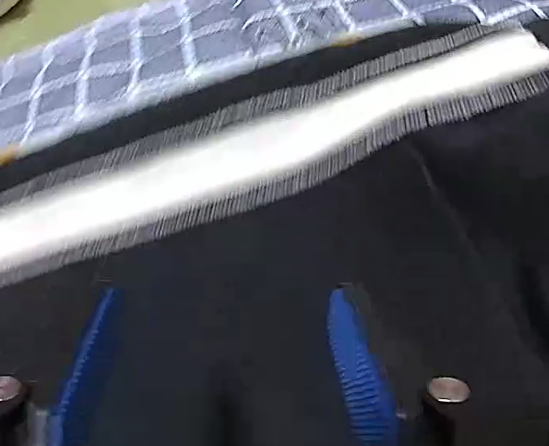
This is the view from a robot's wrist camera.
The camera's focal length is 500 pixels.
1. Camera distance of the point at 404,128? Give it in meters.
0.243 meters or so.
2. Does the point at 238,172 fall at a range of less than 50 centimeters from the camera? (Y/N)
Y
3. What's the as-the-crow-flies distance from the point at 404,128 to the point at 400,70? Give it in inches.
My estimate is 1.8 inches.
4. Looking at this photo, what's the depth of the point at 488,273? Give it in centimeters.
It's about 18.4 centimeters away.
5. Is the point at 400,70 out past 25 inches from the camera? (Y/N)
N
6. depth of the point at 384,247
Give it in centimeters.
That's 20.4 centimeters.
